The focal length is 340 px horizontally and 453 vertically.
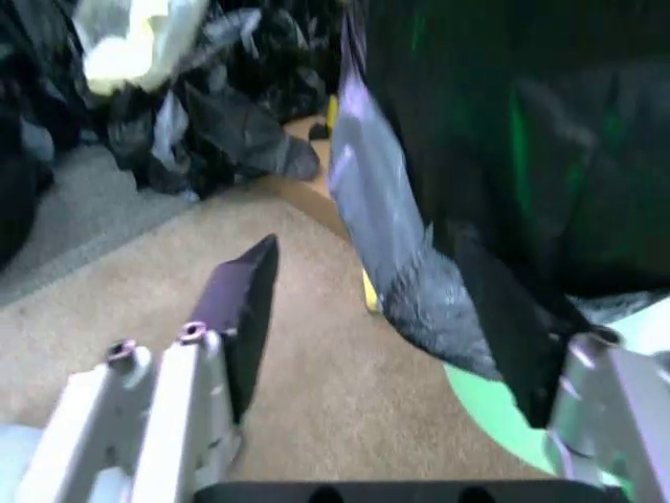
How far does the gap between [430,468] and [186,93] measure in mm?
600

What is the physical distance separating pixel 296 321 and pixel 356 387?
0.427 feet

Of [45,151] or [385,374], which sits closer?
[385,374]

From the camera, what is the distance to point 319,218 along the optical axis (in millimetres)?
682

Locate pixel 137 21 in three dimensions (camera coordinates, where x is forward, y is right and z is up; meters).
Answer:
(0.610, -0.350, 0.316)

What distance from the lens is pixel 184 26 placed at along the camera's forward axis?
0.66 metres

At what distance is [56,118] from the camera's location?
0.73 m

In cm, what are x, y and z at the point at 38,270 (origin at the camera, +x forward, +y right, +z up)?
(60.4, -52.6, -2.4)

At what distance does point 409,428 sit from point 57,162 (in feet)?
2.85

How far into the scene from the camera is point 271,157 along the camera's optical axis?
2.197 feet

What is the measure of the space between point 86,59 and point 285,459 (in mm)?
697

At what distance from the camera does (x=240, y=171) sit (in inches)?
26.86

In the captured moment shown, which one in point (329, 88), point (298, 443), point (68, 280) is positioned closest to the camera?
point (298, 443)

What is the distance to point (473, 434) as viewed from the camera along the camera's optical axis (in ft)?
1.54

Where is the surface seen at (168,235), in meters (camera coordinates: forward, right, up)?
(0.657, -0.315, 0.027)

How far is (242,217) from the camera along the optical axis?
68.9 centimetres

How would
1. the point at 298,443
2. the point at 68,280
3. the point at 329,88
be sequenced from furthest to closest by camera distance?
the point at 329,88 > the point at 68,280 > the point at 298,443

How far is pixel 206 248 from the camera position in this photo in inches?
25.20

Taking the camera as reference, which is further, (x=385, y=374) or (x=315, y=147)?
(x=315, y=147)

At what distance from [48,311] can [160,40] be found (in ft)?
1.33

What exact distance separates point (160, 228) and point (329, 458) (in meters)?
0.47

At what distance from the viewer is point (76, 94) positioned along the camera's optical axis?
708 mm

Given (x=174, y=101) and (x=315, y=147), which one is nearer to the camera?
(x=174, y=101)
